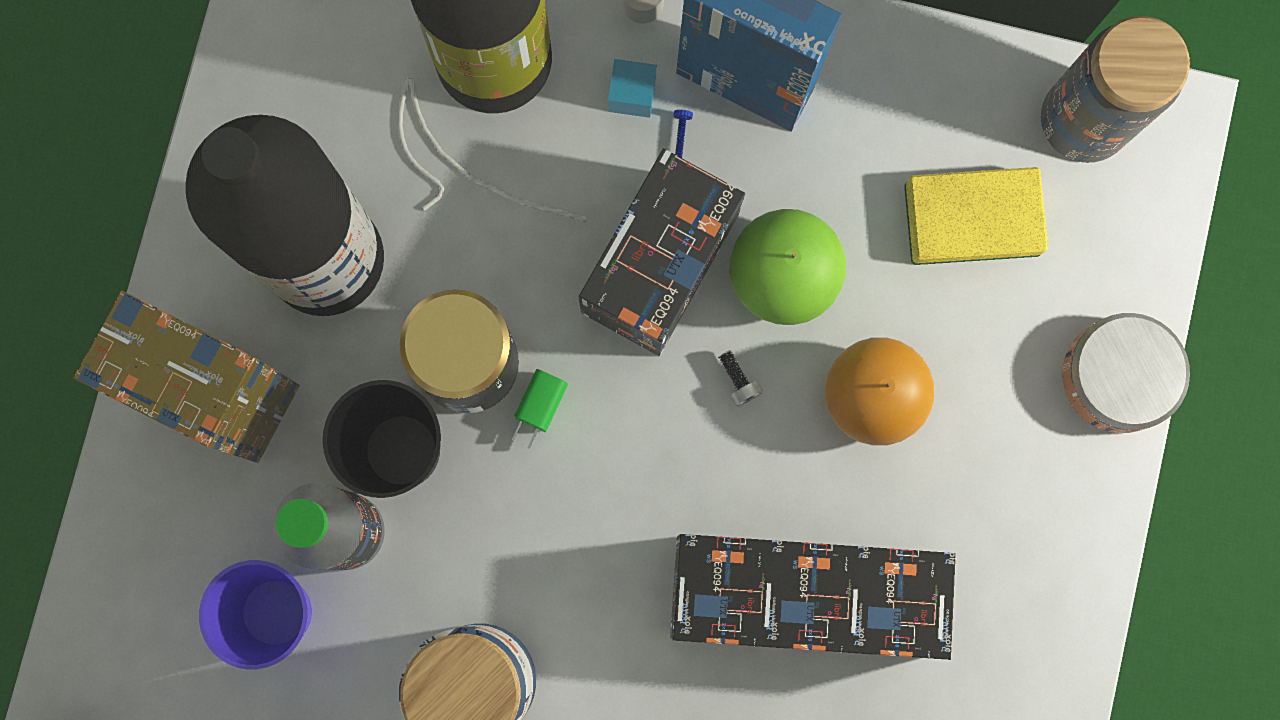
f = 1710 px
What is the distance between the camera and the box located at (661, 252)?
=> 1.19 m
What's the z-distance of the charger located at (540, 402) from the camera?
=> 1.23 m
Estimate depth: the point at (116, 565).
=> 1.24 m
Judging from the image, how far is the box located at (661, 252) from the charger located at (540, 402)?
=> 0.14 m
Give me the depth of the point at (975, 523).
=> 1.25 m
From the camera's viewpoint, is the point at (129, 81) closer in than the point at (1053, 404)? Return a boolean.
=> false
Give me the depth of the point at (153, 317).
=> 1.10 m
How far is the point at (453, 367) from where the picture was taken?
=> 1.15 m
